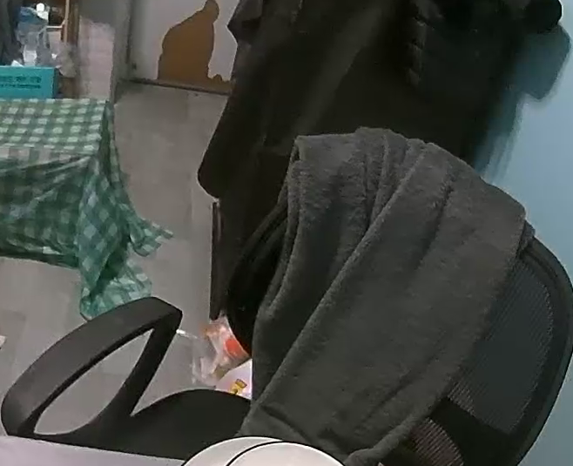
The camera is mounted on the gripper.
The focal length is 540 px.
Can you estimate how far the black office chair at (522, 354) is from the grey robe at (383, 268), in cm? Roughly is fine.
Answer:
It comes to 19cm.
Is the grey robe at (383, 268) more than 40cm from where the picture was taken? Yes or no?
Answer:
yes
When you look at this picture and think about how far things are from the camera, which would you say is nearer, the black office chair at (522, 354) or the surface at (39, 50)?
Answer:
The black office chair at (522, 354) is closer to the camera.
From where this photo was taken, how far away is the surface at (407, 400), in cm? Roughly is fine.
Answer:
Depth: 64cm.
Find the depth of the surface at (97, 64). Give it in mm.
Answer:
2284mm.
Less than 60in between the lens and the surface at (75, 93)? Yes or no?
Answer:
no
